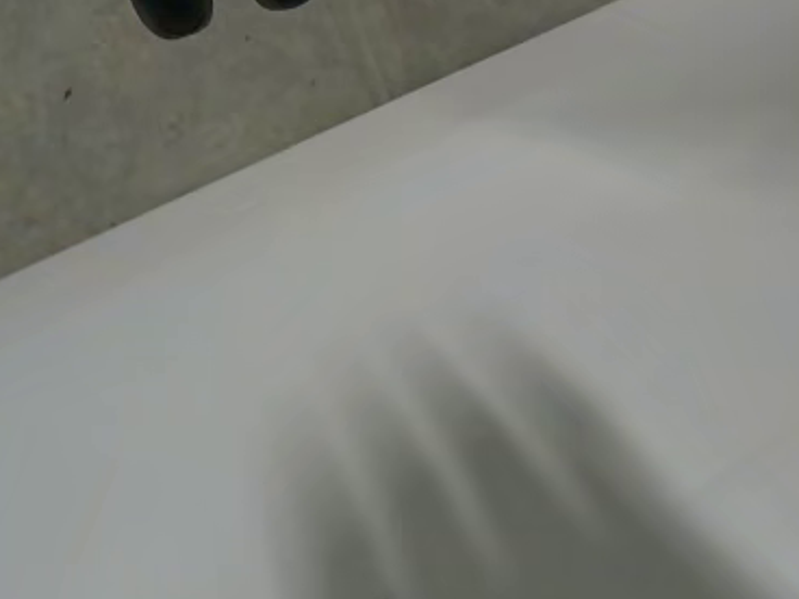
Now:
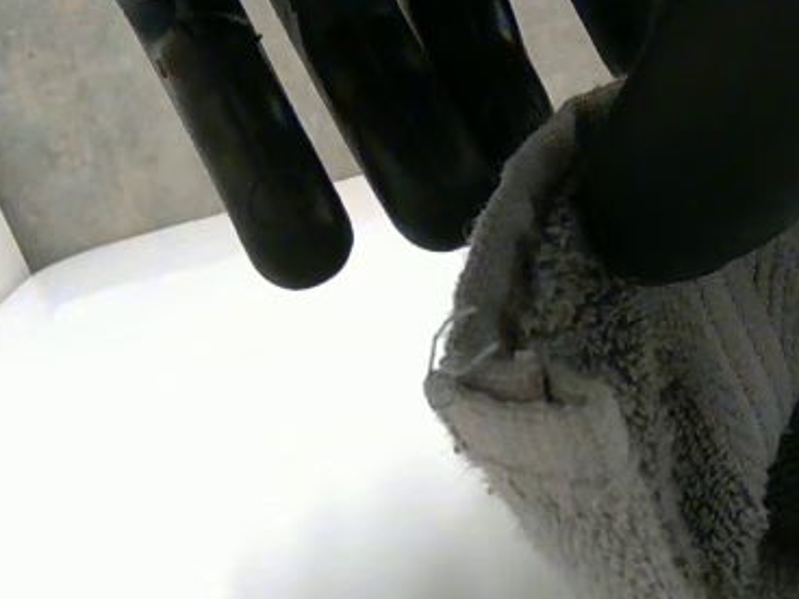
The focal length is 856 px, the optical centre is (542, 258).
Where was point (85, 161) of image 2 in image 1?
out of view
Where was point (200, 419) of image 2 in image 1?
out of view
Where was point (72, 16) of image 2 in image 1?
out of view
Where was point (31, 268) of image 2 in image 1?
out of view
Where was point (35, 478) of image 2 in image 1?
out of view
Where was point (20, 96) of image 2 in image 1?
out of view
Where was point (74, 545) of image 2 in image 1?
out of view
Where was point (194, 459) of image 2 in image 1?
out of view
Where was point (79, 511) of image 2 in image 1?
out of view
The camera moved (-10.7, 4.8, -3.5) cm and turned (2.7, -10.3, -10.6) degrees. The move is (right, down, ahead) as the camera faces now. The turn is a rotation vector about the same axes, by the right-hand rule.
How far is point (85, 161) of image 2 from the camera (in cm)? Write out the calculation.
In image 1: out of view, so can't triangulate
Estimated depth ≈ 66.7 cm
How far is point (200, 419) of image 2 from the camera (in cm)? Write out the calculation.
In image 1: out of view, so can't triangulate
Estimated depth ≈ 33.9 cm
